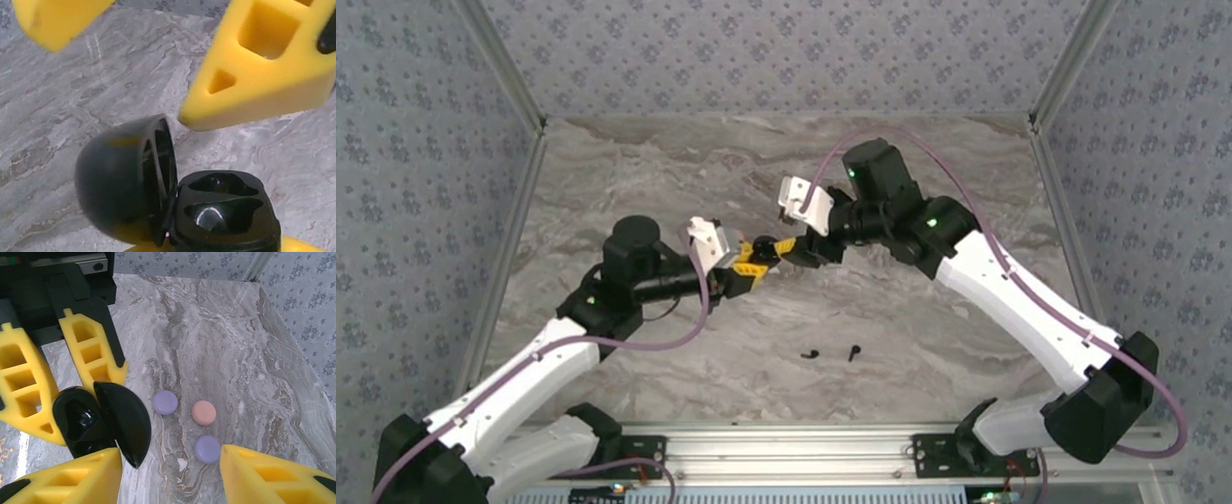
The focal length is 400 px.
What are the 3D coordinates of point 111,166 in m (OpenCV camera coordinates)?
(-0.009, 0.007, 0.069)

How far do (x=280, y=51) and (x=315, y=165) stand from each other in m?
0.37

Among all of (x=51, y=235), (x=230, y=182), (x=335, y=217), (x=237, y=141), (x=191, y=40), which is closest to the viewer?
(x=230, y=182)

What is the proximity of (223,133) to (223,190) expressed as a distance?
399mm

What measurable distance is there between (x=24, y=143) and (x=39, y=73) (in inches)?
6.21

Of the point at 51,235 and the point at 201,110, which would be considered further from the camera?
the point at 51,235

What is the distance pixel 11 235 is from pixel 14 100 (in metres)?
0.24

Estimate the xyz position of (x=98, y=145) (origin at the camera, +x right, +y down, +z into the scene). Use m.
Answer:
(-0.012, 0.003, 0.074)

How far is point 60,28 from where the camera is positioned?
0.373 ft

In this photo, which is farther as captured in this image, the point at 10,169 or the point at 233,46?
the point at 10,169

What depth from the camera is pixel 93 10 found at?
122 millimetres

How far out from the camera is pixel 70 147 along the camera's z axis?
50.3cm

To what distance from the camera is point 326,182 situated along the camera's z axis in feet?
1.36

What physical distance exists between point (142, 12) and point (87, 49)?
0.15 metres

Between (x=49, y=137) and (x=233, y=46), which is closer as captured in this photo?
(x=233, y=46)

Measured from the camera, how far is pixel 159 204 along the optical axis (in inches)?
2.93

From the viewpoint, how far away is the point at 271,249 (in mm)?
64

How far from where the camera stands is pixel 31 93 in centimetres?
60.2

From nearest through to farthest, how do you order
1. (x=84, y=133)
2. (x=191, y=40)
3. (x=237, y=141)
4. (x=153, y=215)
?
(x=153, y=215), (x=237, y=141), (x=84, y=133), (x=191, y=40)

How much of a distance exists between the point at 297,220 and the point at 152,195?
1.145 feet

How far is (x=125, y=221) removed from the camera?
6.7cm

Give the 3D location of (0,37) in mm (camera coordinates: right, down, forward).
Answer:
(-295, -158, 742)

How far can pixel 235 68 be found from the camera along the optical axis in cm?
8.4
